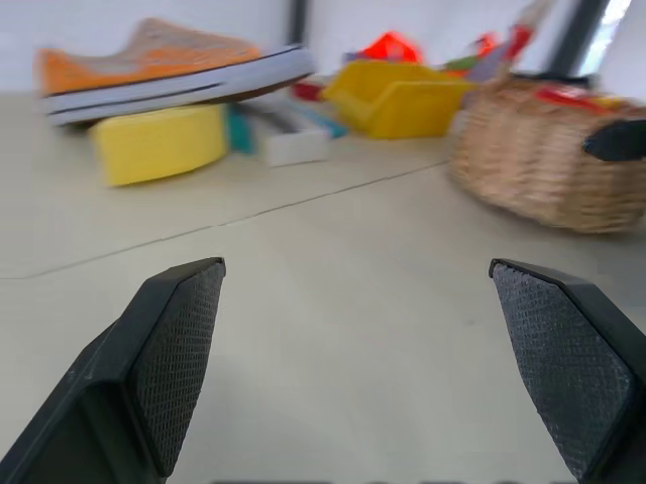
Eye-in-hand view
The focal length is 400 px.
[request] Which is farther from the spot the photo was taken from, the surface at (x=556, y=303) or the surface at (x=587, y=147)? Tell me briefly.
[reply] I think the surface at (x=587, y=147).
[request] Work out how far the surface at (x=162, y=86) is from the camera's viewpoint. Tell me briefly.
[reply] The surface at (x=162, y=86) sits about 381 mm away.
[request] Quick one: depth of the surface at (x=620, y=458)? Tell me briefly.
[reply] It's roughly 61 mm from the lens.
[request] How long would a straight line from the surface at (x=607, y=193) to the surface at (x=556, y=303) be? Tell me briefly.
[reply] It's about 331 mm.
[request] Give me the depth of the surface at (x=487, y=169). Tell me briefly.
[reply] Close to 378 mm.
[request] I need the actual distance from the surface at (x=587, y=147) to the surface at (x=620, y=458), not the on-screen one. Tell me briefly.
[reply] Looks like 254 mm.
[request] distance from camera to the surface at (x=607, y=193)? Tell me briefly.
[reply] Somewhere near 335 mm.
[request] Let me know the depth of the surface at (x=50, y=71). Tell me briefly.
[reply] 400 mm or so.
